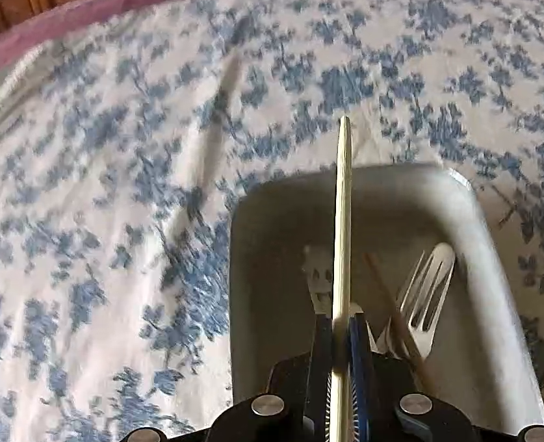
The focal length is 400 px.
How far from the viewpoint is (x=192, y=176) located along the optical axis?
0.293 m

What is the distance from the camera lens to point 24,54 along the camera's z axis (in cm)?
54.2

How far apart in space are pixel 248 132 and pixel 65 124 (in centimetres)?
21.9

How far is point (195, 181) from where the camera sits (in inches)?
11.42

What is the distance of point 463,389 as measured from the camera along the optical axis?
175 millimetres

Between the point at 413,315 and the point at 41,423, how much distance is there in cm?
24.0

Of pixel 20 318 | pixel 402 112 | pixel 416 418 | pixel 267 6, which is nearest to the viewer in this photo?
pixel 416 418

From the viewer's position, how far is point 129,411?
7.91 inches

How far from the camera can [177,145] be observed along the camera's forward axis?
0.320 metres

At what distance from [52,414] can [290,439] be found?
0.684 feet

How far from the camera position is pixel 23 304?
0.256 meters

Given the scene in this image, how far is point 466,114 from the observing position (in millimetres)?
291

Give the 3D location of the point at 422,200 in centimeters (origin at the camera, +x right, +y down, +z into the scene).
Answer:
(8.4, -1.2, 21.3)

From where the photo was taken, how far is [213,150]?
30.8 centimetres

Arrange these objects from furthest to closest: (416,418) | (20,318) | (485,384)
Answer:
(20,318) → (485,384) → (416,418)

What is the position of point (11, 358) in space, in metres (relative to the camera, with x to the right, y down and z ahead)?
(-0.193, 0.095, 0.231)

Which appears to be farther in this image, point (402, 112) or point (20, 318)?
point (402, 112)

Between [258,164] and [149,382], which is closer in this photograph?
[149,382]

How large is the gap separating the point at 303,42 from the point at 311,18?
0.058m

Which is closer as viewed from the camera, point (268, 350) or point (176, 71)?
point (268, 350)

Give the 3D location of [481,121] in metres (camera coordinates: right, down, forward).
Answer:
(0.166, -0.082, 0.284)

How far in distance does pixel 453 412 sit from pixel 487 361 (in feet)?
0.440
